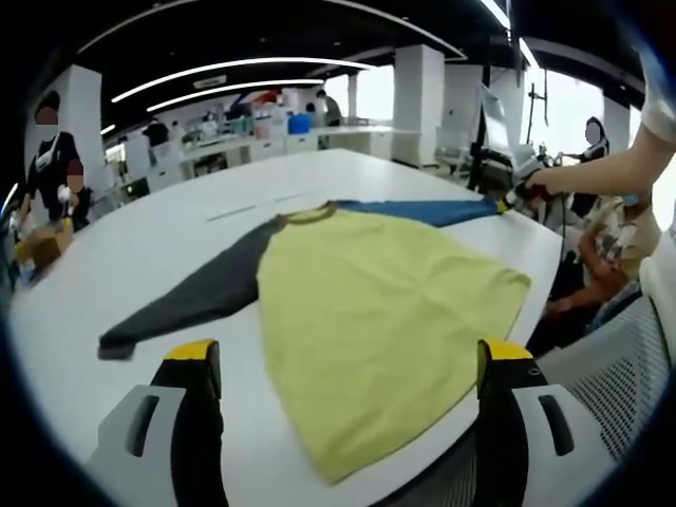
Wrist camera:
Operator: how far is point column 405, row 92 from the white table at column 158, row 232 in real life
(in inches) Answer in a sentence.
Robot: The estimated distance from point column 405, row 92 to the white table at column 158, row 232 is 171.6 in.
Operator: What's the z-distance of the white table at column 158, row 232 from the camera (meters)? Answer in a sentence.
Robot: From the lens, the white table at column 158, row 232 is about 0.417 m away.
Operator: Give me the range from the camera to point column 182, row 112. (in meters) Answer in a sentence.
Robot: The camera is separated from point column 182, row 112 by 3.772 m.
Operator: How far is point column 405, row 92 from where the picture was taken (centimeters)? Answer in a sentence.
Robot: The range from the camera to point column 405, row 92 is 331.2 cm.
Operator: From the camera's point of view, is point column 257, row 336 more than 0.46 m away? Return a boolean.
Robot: false
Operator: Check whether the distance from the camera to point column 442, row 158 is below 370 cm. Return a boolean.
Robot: true
